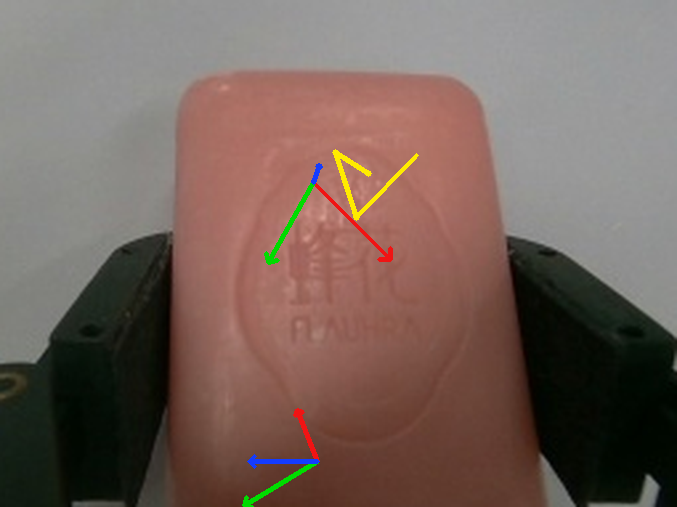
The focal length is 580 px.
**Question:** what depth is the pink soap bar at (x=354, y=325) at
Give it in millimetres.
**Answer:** The pink soap bar at (x=354, y=325) sits about 79 millimetres away.

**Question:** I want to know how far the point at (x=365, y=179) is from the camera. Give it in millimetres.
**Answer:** I'd estimate 84 millimetres.

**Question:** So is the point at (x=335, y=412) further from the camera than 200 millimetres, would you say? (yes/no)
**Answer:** no

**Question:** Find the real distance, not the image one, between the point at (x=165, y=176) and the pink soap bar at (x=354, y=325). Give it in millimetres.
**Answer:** Just about 57 millimetres.

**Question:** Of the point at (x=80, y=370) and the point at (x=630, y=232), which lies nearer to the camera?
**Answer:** The point at (x=80, y=370).

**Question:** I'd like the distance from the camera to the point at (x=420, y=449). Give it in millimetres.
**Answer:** 77 millimetres.

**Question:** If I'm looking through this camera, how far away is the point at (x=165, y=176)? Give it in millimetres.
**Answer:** Roughly 114 millimetres from the viewpoint.

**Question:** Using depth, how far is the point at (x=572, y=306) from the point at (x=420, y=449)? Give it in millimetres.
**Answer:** approx 27 millimetres

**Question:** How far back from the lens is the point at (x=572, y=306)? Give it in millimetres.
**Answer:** Approximately 79 millimetres.

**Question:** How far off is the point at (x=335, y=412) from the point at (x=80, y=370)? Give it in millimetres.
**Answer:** My estimate is 32 millimetres.

